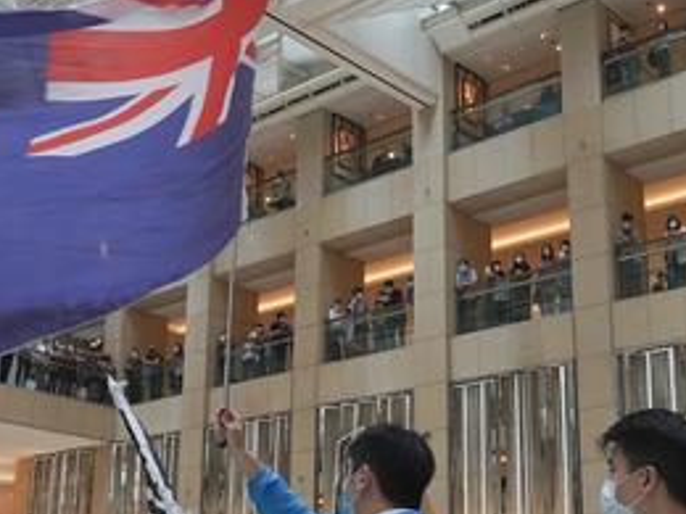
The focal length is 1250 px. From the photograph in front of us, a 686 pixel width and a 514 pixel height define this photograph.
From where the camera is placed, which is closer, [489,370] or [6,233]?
[6,233]

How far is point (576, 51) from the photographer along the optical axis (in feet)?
62.4

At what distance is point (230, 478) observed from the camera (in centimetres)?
2177

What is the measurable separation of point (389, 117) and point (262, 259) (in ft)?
11.8

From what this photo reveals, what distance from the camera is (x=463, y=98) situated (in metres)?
21.1

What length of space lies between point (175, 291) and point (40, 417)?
404cm

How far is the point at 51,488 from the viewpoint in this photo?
25.2 m

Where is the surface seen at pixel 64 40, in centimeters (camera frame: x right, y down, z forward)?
(-101, -78, 449)

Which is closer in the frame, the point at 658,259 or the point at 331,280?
the point at 658,259

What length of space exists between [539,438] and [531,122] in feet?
16.4

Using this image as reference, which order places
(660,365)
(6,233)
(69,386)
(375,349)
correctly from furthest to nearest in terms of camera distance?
(69,386) → (375,349) → (660,365) → (6,233)

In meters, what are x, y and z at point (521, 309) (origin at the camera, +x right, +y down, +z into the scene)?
(2.64, 0.78, 18.60)

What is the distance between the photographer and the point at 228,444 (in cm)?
364

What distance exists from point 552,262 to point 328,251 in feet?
16.3

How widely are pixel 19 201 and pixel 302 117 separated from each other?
63.5 ft

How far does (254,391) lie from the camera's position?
21910mm

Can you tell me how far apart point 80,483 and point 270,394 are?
5.39m

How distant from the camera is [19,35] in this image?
4.41 metres

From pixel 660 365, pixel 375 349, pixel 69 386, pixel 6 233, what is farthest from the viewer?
pixel 69 386

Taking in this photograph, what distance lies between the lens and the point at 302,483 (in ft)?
66.9

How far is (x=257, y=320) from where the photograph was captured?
2572 centimetres

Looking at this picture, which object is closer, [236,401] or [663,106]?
[663,106]

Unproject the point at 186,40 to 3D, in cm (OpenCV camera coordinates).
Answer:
(-61, -84, 480)
